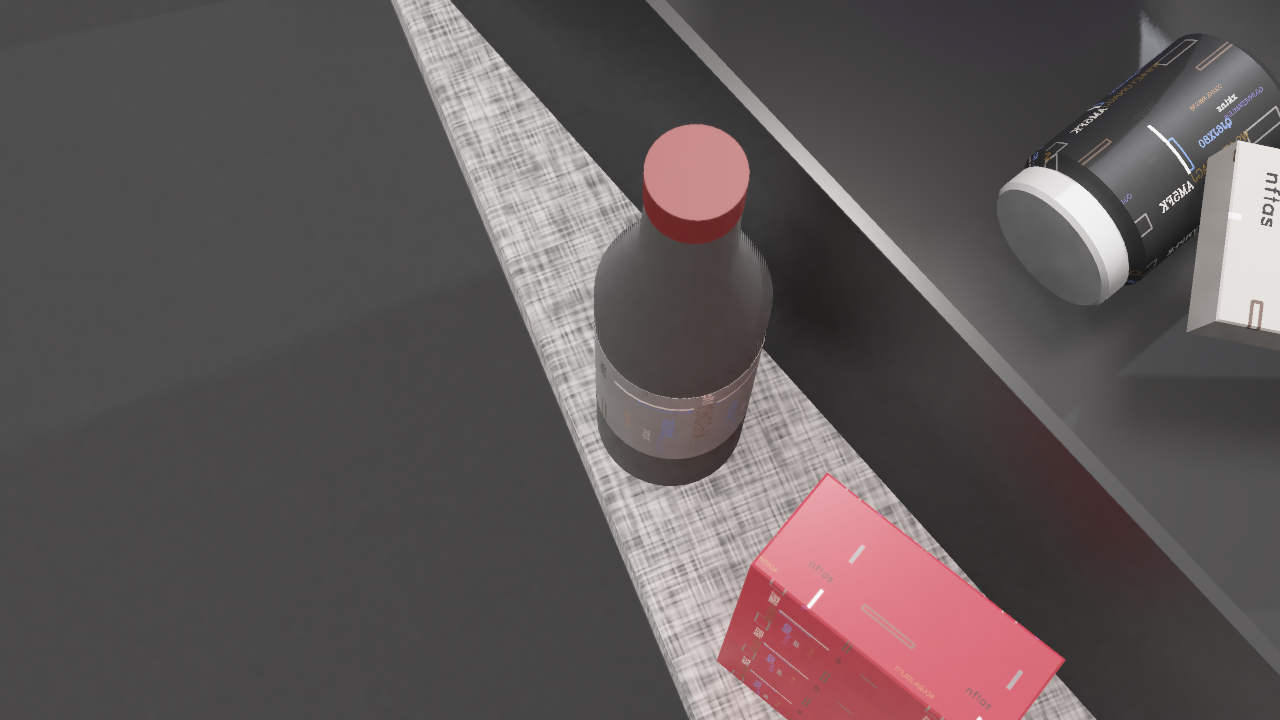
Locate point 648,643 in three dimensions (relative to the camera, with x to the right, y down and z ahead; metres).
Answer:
(0.007, 0.232, 1.417)

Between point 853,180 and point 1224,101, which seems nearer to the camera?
point 1224,101

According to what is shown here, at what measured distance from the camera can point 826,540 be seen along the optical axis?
51.3 centimetres

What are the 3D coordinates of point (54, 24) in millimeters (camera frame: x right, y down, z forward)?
(-541, -310, 1597)

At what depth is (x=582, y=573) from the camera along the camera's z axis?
1435 millimetres

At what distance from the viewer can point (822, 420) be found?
2.323 feet

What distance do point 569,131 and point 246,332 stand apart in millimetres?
818

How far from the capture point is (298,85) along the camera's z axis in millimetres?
1580

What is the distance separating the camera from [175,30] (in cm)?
159.7

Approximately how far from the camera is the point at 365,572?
4.701ft

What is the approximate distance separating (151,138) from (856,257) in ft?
3.700

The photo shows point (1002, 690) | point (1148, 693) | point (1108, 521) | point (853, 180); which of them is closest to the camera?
point (1002, 690)

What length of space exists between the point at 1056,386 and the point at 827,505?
0.751 feet

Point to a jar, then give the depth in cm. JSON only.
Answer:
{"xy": [1136, 168], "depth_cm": 67.1}

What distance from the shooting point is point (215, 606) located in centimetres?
142.1

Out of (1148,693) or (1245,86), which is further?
(1245,86)

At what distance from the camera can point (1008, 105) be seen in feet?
2.473

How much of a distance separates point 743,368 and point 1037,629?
0.170 meters
